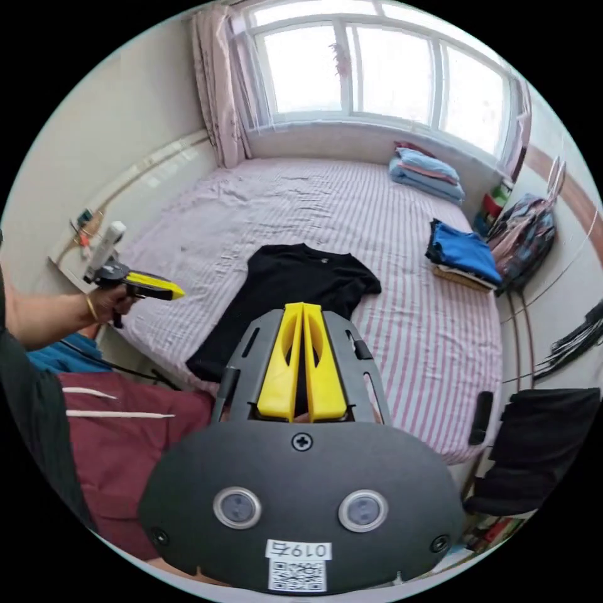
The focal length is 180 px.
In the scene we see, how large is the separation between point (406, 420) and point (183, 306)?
1044mm

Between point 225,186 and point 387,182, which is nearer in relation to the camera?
point 387,182

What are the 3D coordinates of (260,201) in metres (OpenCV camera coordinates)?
(-0.322, -0.759, 1.146)

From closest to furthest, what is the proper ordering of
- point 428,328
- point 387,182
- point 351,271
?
1. point 428,328
2. point 351,271
3. point 387,182

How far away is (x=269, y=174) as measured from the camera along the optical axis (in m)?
1.403

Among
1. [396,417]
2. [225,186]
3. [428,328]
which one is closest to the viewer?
[396,417]

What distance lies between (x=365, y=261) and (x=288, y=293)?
387mm

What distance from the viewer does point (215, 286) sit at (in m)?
0.793

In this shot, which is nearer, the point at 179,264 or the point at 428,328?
the point at 428,328

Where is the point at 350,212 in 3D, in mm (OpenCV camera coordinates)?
(283, -562, 973)

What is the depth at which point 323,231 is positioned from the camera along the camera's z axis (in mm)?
901

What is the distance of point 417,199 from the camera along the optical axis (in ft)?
3.338

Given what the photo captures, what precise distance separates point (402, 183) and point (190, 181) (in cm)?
216.6

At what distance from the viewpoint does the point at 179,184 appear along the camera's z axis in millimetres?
1336

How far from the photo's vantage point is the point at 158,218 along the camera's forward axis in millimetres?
1236

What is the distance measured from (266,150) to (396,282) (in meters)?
2.188

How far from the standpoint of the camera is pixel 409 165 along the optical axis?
3.298 ft

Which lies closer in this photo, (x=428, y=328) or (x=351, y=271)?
(x=428, y=328)

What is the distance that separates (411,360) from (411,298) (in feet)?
0.866

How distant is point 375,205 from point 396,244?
390 millimetres

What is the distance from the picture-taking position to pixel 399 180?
114.4 centimetres

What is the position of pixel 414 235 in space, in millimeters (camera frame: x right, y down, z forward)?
(629, -390, 845)

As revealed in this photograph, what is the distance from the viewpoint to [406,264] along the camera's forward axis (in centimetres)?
75.3
